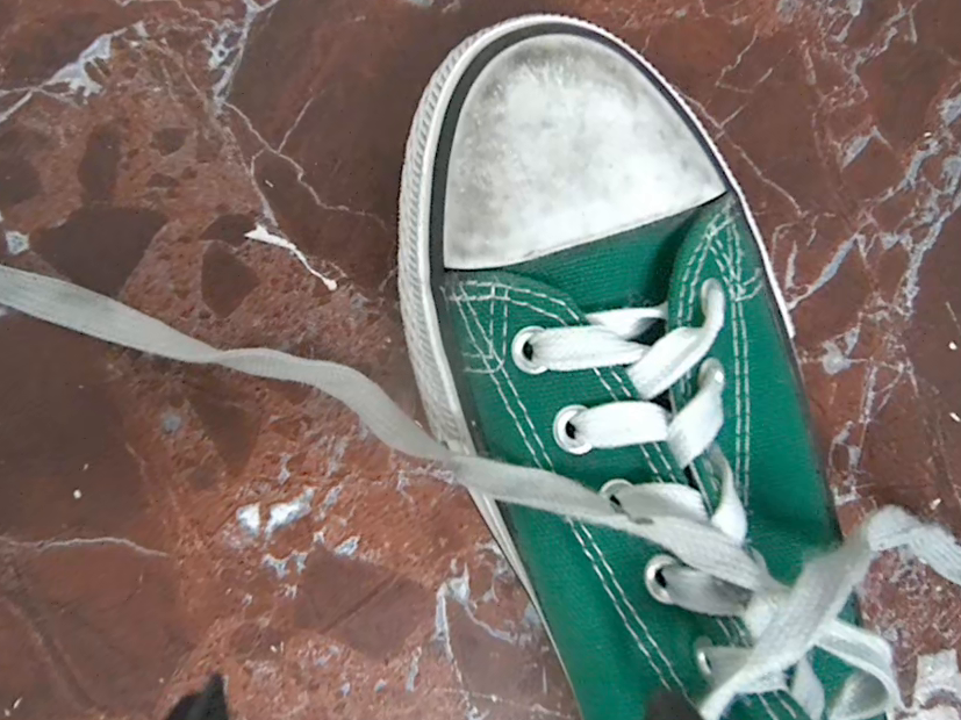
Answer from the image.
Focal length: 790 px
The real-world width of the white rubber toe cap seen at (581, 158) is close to 58 millimetres.
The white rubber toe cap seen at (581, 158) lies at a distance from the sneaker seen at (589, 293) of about 28 millimetres.
